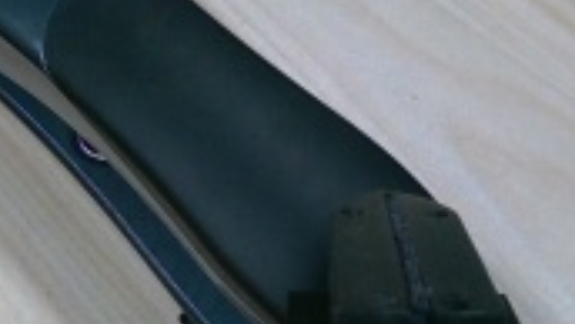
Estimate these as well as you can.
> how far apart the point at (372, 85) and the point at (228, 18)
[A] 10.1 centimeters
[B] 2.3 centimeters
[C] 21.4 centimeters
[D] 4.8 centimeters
[D]
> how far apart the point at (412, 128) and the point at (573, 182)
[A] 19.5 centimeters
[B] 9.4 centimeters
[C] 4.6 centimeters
[C]
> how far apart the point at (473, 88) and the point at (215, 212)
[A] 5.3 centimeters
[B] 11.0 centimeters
[B]
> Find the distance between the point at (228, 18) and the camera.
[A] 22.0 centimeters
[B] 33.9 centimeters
[A]
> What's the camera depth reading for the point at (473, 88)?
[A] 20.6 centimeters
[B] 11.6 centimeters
[A]
